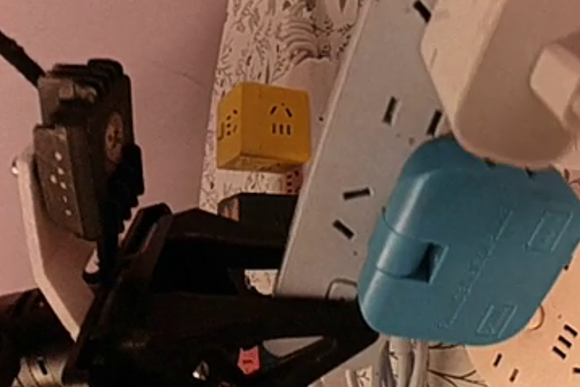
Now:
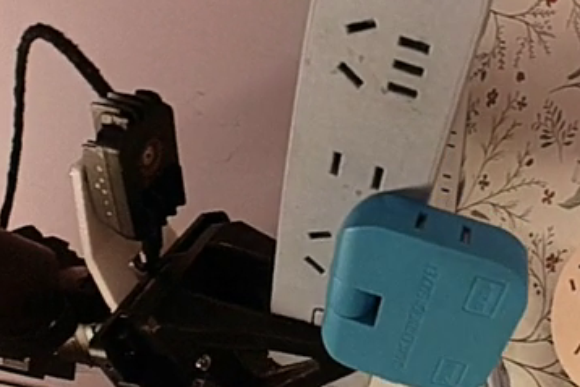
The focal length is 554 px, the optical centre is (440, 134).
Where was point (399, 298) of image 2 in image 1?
moved
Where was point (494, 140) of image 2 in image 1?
hidden
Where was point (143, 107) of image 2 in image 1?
moved
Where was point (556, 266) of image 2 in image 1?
hidden
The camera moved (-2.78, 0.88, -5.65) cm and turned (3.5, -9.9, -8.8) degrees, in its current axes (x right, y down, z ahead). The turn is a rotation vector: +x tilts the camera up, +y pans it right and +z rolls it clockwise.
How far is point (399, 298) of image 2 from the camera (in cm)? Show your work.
Match in image 1: it moved, so can't triangulate
Depth: about 14.9 cm
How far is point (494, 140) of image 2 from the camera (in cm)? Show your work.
Match in image 1: hidden, so can't triangulate
Depth: about 48.0 cm
